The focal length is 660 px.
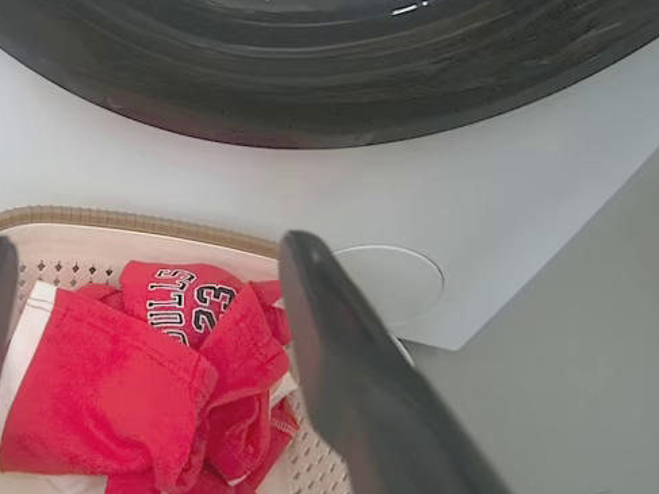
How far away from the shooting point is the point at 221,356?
0.392 meters

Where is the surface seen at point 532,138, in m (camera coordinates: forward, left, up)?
(0.423, -0.115, 0.064)

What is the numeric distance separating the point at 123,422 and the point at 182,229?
0.130 metres

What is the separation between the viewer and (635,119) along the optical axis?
0.412 meters

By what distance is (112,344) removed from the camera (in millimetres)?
395

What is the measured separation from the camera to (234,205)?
0.464m

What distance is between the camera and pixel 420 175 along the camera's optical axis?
0.448 meters

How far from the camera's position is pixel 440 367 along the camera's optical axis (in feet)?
2.012

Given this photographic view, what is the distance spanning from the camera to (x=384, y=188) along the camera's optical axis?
460 mm

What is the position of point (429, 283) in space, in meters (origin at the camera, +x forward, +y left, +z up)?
(0.522, -0.070, -0.026)

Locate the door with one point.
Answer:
(498, 26)

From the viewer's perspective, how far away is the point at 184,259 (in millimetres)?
440
